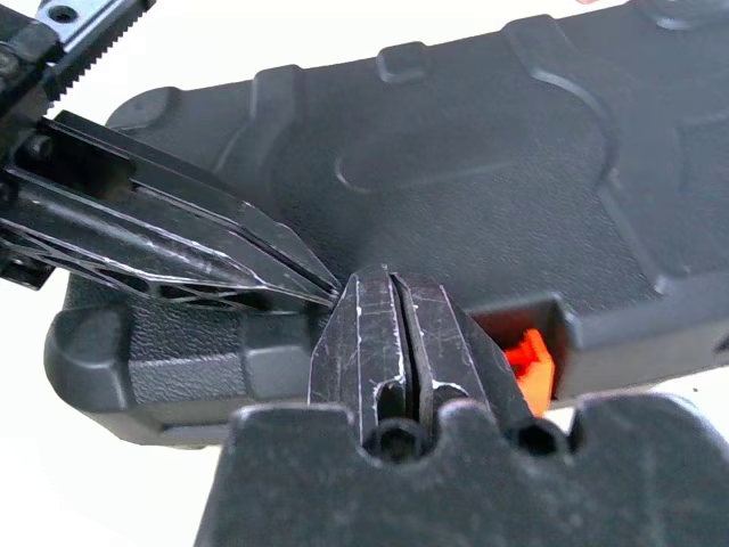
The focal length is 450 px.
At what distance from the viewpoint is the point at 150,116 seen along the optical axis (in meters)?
0.182

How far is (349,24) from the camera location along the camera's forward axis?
0.983ft

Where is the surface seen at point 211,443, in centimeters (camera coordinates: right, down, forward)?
(-4.6, 5.3, 13.9)

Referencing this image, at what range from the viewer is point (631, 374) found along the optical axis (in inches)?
4.97

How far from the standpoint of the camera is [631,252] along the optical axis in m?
0.117

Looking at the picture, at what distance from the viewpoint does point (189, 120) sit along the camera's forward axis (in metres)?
0.179

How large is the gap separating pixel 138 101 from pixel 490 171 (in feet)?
0.480

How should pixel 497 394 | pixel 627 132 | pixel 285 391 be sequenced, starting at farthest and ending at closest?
pixel 627 132, pixel 285 391, pixel 497 394

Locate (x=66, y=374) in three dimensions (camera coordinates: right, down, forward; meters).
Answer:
(-0.079, 0.028, 0.121)

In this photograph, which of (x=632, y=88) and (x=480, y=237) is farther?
(x=632, y=88)

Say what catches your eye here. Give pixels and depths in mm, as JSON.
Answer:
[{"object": "orange latch", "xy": [530, 361], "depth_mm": 117}]

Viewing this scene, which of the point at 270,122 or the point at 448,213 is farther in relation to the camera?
the point at 270,122

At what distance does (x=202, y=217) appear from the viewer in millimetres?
102

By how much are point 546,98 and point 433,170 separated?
5.4 cm

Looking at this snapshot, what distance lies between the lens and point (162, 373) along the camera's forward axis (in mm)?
118

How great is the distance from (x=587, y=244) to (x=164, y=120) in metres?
0.160

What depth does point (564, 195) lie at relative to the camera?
12.8 cm

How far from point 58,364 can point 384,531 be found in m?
0.117
